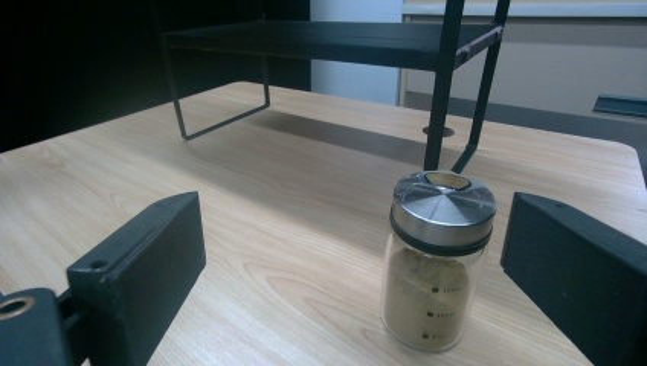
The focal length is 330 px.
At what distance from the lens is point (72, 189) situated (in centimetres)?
48.4

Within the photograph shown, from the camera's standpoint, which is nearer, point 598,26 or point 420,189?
point 420,189

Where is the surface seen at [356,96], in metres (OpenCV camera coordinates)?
(0.202, -0.520, 2.012)

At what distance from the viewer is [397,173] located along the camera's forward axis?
51.0 cm

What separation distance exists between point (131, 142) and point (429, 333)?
24.70 inches

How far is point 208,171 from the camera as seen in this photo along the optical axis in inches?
20.94

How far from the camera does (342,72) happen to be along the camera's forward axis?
1995mm

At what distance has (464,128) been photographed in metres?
0.649

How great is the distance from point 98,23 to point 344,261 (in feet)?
3.435

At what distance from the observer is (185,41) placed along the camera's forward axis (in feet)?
1.629

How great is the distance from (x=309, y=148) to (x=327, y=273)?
0.308 meters

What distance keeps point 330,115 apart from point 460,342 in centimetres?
57.2

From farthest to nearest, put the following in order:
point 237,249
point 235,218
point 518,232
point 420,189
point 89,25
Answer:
point 89,25 → point 235,218 → point 237,249 → point 420,189 → point 518,232

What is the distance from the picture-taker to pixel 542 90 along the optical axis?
1453mm

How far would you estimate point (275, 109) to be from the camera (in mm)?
801

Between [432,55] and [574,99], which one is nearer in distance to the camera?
[432,55]

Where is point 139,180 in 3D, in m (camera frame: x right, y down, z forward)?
(-0.282, -0.003, 0.509)

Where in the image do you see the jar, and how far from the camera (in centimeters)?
(437,264), 20.9 centimeters
